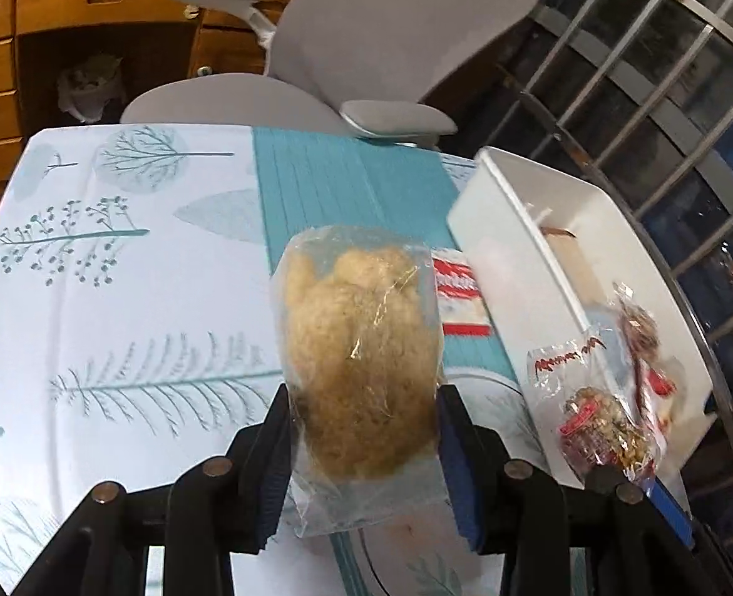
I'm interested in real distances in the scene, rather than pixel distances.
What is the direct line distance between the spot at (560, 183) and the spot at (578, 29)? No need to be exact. Around 46 centimetres.
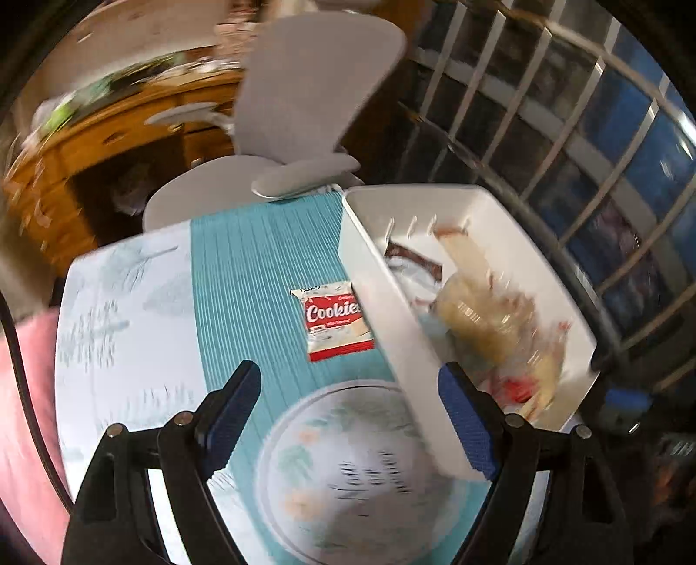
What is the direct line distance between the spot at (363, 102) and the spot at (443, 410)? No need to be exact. Around 57 centimetres.
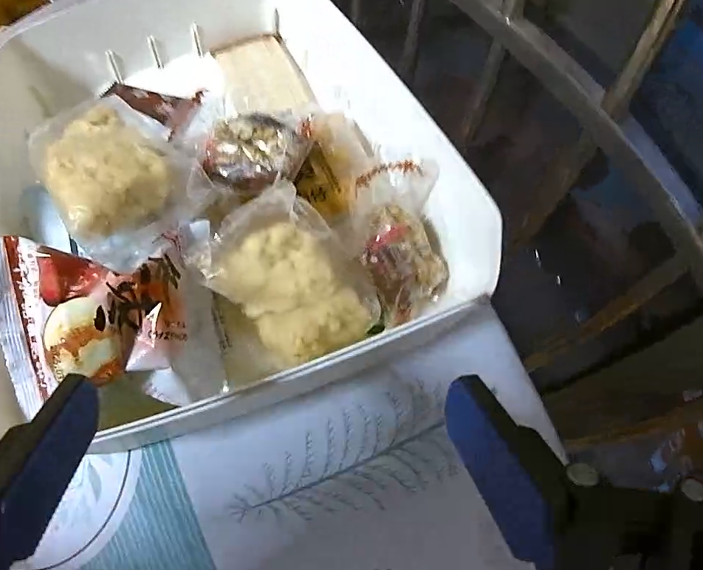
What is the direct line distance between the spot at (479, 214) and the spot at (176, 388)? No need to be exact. Around 16 centimetres.
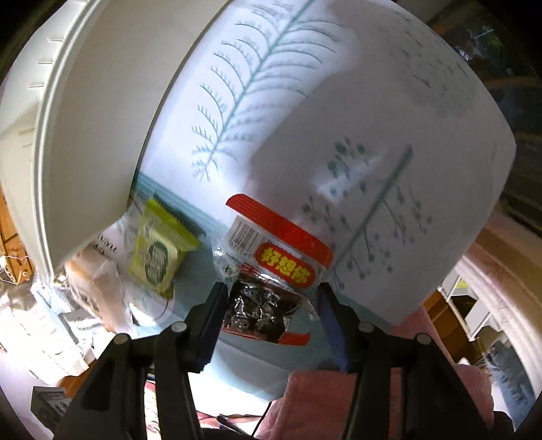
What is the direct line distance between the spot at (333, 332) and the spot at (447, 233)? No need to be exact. Around 13 centimetres.
